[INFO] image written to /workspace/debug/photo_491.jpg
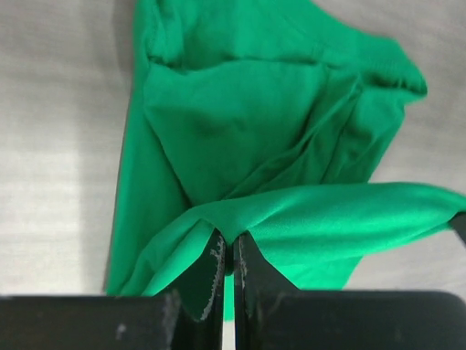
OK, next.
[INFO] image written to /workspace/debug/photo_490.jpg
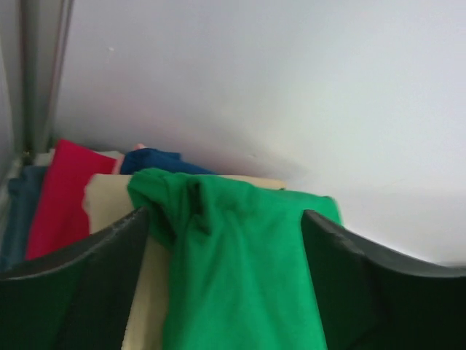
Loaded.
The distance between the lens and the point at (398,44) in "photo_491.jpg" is 29 centimeters.
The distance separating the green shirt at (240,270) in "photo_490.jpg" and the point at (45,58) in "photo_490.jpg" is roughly 19 centimeters.
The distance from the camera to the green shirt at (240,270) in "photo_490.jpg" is 16 centimeters.
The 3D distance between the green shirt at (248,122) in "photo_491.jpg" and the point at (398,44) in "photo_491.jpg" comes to 15 centimeters.
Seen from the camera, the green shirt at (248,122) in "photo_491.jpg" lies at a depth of 24 centimeters.
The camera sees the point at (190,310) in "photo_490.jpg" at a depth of 14 centimeters.
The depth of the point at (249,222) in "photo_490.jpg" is 18 centimeters.
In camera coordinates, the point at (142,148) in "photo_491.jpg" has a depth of 22 centimeters.
